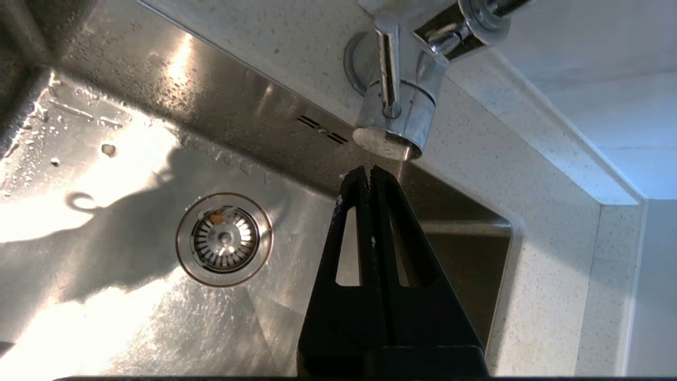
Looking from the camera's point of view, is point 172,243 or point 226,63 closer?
point 226,63

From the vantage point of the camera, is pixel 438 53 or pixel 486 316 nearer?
pixel 438 53

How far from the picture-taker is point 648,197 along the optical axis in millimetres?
445

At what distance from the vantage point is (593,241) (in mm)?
465

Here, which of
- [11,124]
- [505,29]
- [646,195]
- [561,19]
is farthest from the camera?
[646,195]

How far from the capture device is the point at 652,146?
34.6 centimetres

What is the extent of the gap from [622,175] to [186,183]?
1.738 ft

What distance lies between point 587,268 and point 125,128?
601 mm

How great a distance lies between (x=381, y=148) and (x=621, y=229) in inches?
16.87

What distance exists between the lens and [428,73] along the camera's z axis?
195 mm

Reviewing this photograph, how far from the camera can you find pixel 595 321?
44.0cm

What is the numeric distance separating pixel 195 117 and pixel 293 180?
15.9 centimetres

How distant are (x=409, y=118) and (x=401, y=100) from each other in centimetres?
1.1

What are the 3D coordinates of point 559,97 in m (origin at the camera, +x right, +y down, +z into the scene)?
(0.202, -0.091, 0.317)

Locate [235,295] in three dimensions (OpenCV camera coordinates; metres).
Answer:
(-0.138, 0.129, 0.449)

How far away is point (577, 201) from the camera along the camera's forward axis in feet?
1.46

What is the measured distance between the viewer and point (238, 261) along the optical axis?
45.4 cm

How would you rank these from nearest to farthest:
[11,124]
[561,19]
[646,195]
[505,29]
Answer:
[505,29], [561,19], [11,124], [646,195]

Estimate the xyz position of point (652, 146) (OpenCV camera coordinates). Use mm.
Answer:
(315, -50, 346)

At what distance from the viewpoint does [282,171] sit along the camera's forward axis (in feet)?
1.54

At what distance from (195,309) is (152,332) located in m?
0.05

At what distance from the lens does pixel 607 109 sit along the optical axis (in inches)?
12.33

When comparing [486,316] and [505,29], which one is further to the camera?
[486,316]
